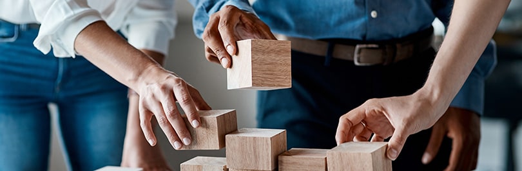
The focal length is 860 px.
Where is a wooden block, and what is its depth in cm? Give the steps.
Position in the image: (261, 65)
Endpoints: (227, 73), (290, 59)
Span in pixels = sqrt((290 - 227)^2 + (73 - 59)^2) = 65 px
Actual span ≈ 9.5 cm
Depth = focal length * actual span / span in pixels = 860 * 9.5 / 65 = 125.7 cm
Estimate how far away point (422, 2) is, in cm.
148.8
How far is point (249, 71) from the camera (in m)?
1.245
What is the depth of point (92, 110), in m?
1.701
